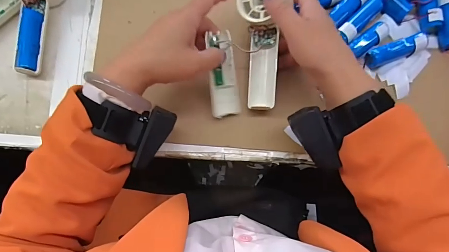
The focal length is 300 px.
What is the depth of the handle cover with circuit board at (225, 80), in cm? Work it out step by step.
Opposite edges: (217, 31), (226, 117)
Physical size ≈ 10.3 cm
Apparent size = √((226 - 217)² + (117 - 31)²) = 86 px
Distance from the camera = focal length × physical size / apparent size = 300 × 10.3 / 86 = 35.9 cm
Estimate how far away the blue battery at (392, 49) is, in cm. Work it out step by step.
Opposite edges: (364, 62), (428, 38)
Physical size ≈ 8.5 cm
Apparent size = √((428 - 364)² + (62 - 38)²) = 68 px
Distance from the camera = focal length × physical size / apparent size = 300 × 8.5 / 68 = 37.5 cm
